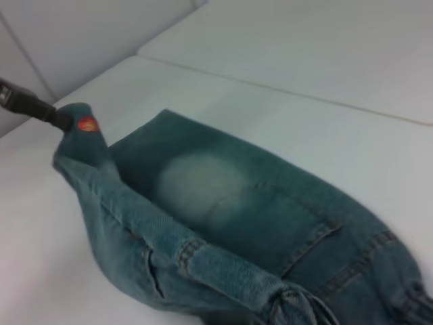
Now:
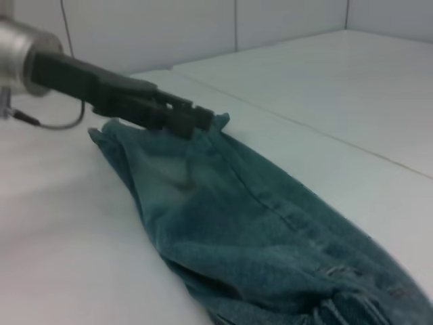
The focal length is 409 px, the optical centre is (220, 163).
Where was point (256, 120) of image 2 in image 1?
[224, 96]
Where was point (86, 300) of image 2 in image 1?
out of view
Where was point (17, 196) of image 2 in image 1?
[38, 248]
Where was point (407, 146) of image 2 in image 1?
[366, 84]
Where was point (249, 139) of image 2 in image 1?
[221, 121]
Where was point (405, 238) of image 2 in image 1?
[371, 193]
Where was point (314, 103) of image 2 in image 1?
[275, 56]
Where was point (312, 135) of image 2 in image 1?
[277, 98]
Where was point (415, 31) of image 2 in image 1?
out of view
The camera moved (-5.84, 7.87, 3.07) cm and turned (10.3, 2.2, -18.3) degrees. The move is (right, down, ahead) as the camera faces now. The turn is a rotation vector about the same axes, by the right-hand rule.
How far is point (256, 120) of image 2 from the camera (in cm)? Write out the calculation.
In image 1: (224, 96)
Lens distortion: small
Without the rotation = (224, 96) rotated by (-10.3, -2.2, 18.3) degrees = (218, 171)
Disparity in y = 171 - 120 = 51 px
Pixels from centre = 171 - 163 = 8 px
Depth = (focal length * move down - pixels from centre * move ahead) / disparity = (409 * 7.87 - 8 * 3.07) / 51 = (3218.83 - 24.56) / 51 = 3194.27 / 51 = 62.6 cm
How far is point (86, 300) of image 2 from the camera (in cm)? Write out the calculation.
In image 1: out of view, so can't triangulate
Depth: about 31.8 cm
